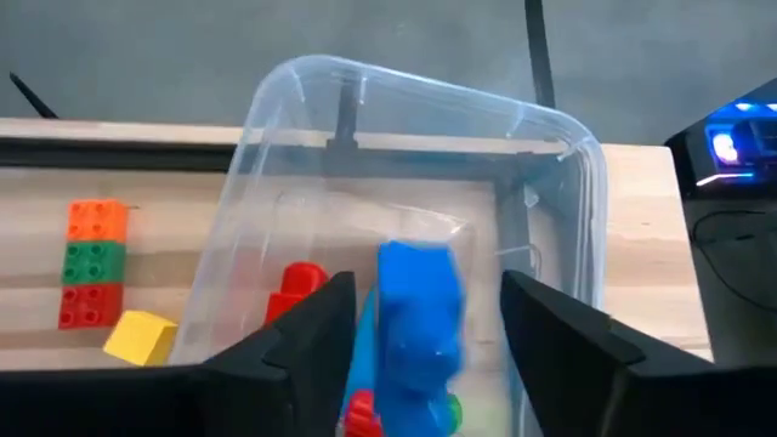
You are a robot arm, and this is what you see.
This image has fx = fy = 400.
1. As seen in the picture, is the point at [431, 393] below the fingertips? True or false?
true
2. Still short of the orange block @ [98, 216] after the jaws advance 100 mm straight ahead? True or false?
true
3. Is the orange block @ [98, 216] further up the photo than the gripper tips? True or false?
true
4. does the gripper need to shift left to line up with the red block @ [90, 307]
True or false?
true
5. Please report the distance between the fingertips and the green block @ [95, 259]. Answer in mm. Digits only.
299
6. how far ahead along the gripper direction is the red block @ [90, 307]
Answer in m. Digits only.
0.147
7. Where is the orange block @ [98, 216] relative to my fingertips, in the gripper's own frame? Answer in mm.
239 to the left, then 48 down, then 185 forward
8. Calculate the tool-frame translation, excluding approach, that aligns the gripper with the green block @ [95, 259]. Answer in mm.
236 to the left, then 75 down
